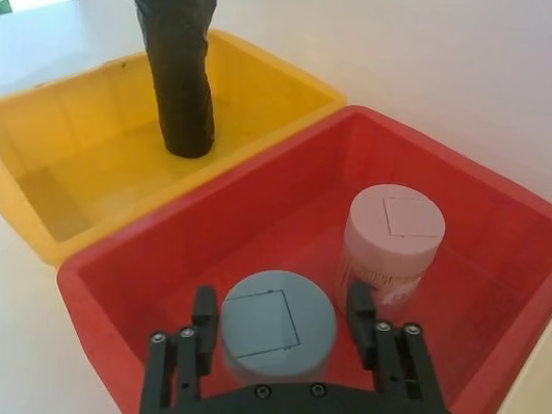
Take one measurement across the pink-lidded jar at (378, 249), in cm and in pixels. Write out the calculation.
Physical size ≈ 4.6 cm
Edge pixels: (344, 244), (433, 259)
Apparent size = √((433 - 344)² + (259 - 244)²) = 90 px
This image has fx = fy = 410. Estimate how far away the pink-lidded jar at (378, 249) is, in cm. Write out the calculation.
Distance from the camera = focal length × physical size / apparent size = 410 × 4.6 / 90 = 21.0 cm
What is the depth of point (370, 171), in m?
0.322
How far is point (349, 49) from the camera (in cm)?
38.1
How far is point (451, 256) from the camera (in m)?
0.297
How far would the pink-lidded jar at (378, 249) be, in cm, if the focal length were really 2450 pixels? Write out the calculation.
Distance from the camera = focal length × physical size / apparent size = 2450 × 4.6 / 90 = 125.2 cm
